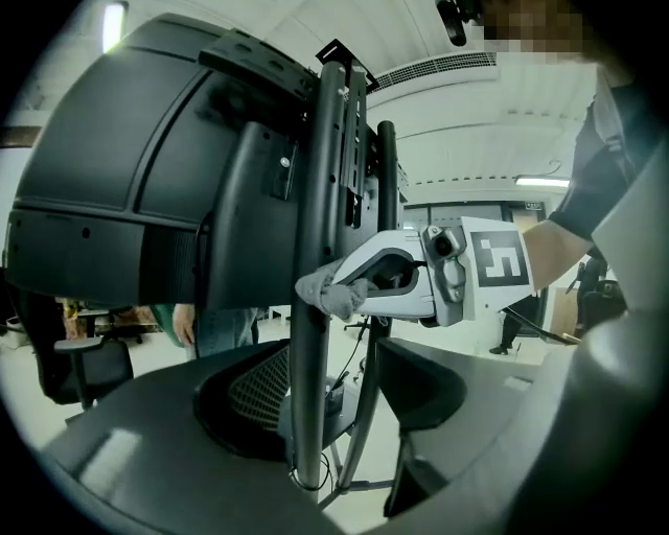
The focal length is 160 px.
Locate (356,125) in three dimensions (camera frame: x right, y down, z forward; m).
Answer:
(0.057, -0.327, 0.299)

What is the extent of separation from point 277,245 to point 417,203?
3929mm

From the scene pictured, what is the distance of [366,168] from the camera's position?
1.165 feet

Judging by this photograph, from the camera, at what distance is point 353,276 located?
149 mm

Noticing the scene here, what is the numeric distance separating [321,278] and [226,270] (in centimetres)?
14.8

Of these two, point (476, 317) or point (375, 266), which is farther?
point (375, 266)

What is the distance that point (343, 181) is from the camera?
269mm

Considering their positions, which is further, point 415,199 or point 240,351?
point 415,199

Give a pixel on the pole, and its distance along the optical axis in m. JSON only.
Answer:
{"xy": [308, 315], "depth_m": 0.173}

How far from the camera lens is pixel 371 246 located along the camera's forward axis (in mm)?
157

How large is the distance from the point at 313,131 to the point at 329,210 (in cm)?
12.7

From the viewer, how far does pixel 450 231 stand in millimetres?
122

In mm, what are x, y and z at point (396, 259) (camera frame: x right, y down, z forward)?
(69, -5, 164)

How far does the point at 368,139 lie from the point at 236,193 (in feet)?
1.16

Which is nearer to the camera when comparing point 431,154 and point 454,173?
point 431,154

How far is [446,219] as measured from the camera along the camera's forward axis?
119.02 inches

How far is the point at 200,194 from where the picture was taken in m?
0.18

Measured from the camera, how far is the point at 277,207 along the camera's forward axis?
241 mm
